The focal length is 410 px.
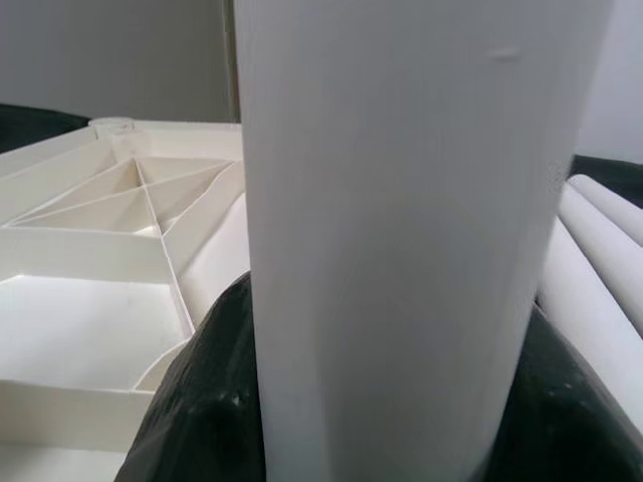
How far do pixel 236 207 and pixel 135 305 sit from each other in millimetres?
159

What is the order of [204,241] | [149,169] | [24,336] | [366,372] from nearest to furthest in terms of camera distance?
[366,372] → [24,336] → [204,241] → [149,169]

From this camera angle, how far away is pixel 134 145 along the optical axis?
47.5cm

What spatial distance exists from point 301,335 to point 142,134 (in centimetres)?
49.8

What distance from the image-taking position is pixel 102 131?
495mm

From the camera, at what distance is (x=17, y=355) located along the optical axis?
177 mm

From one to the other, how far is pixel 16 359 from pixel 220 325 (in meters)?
0.17

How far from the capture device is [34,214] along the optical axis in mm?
305

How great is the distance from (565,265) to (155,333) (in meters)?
0.23

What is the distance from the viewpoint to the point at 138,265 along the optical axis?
0.831 feet

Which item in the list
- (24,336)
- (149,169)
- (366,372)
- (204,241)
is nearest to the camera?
(366,372)

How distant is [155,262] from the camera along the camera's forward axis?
0.846ft

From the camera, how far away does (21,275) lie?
0.24 m

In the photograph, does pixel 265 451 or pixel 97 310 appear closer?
pixel 265 451

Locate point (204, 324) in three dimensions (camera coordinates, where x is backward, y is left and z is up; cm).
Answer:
(-6.6, 1.9, -1.4)

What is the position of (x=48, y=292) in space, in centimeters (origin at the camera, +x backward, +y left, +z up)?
(-22.8, 15.3, -3.2)

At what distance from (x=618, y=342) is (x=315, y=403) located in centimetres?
17.0

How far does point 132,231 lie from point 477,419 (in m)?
0.31

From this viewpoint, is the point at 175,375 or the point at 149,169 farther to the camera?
the point at 149,169

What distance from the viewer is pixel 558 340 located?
60 mm

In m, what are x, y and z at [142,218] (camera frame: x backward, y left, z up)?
(-0.327, 0.144, 0.014)

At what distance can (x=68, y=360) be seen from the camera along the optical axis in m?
0.17
